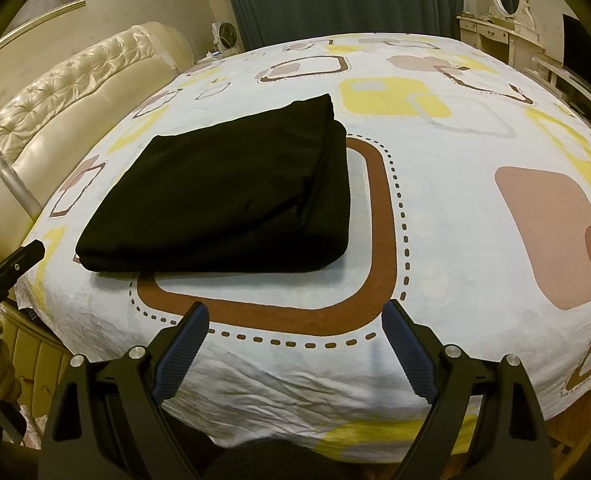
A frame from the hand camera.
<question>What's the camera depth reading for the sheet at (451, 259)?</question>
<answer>14.8 cm</answer>
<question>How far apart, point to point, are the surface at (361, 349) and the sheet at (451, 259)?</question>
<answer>9.3 cm</answer>
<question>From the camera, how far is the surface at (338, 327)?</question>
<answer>14.1 cm</answer>
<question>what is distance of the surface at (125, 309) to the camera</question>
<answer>18.2 cm</answer>
